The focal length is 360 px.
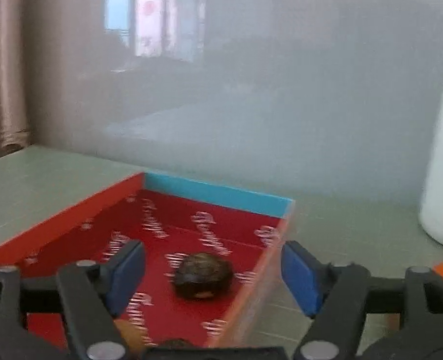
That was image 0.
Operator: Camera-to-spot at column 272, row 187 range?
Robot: 0.541 metres
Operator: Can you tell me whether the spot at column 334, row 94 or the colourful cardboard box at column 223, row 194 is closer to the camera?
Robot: the colourful cardboard box at column 223, row 194
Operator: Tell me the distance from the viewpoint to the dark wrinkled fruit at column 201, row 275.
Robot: 0.273 metres
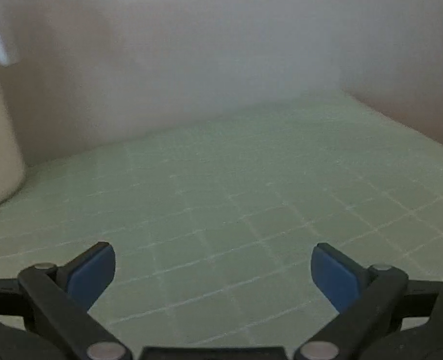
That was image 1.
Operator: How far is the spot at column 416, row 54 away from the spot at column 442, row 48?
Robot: 0.083 metres
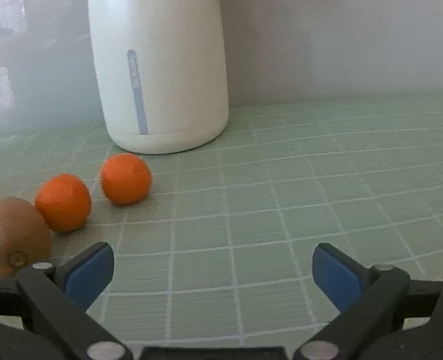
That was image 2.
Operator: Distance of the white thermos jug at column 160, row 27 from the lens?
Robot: 0.285 metres
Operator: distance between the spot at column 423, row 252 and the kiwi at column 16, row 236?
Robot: 0.249 metres
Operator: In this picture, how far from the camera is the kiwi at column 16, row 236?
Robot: 0.188 metres
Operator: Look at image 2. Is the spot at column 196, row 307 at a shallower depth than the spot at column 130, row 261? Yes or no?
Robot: yes
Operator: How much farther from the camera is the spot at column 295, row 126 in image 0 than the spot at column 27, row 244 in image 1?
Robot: 0.223 metres
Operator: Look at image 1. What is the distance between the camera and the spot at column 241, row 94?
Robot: 0.513 metres
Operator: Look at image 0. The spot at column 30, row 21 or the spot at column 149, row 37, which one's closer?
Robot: the spot at column 149, row 37
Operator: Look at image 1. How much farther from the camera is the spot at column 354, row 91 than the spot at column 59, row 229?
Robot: 0.264 metres
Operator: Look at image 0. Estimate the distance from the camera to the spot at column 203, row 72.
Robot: 0.539 metres
